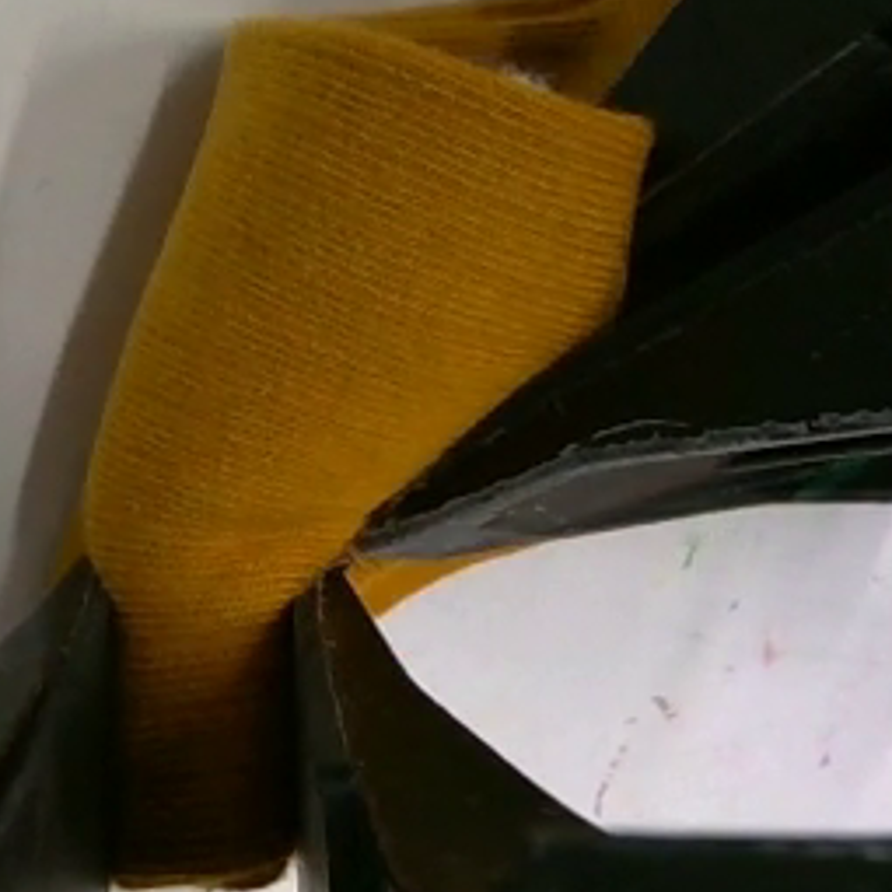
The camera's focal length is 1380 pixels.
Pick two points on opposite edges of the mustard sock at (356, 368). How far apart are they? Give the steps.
True span ≈ 10.6 cm
Edge pixels: (183, 878), (482, 1)
Span in the image = √((482 - 183)² + (878 - 1)²) = 927 px
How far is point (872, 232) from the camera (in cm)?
11.2
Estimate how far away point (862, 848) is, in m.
0.034
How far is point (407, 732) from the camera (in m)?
0.095
